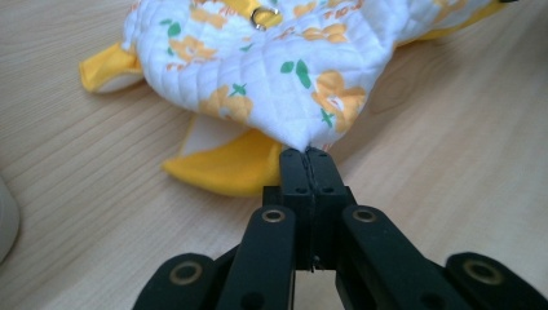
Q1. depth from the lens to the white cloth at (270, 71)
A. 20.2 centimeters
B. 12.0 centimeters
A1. B

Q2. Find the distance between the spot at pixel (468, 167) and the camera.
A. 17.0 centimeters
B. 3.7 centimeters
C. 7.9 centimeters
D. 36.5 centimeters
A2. A

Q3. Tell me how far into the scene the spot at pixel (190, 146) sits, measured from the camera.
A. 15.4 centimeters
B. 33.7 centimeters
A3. A

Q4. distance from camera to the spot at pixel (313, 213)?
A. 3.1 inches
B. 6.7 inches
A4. A

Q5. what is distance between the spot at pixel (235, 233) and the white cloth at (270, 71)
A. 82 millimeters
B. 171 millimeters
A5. A

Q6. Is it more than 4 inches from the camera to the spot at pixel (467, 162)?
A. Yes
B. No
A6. A

